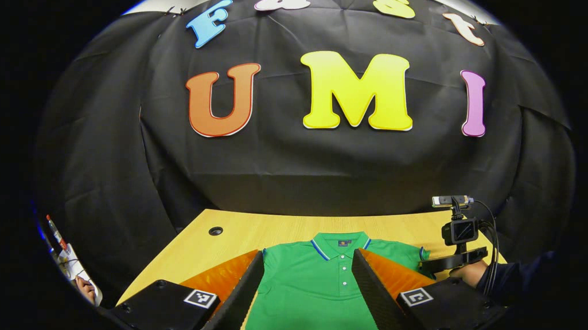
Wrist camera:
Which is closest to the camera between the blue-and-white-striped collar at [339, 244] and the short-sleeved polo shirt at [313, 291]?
The short-sleeved polo shirt
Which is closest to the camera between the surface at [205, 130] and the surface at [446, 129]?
The surface at [446, 129]
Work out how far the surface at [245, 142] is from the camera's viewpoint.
57.4 cm
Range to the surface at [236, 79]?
53.6 cm
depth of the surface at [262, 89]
53.3 cm
